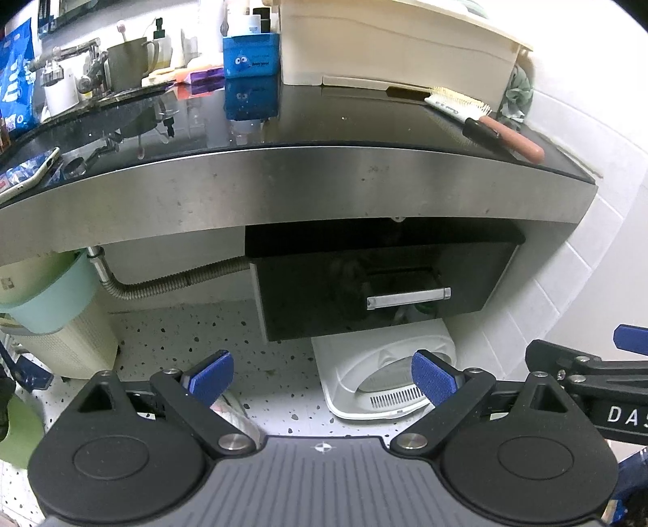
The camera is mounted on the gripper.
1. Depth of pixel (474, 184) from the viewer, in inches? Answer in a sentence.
The camera is 10.0 inches from pixel (474, 184).
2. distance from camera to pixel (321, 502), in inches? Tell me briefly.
Approximately 1.7 inches.
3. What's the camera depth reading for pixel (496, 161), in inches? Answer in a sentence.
It's about 9.3 inches away.
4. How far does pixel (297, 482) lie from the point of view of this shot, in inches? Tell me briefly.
Looks like 1.9 inches.
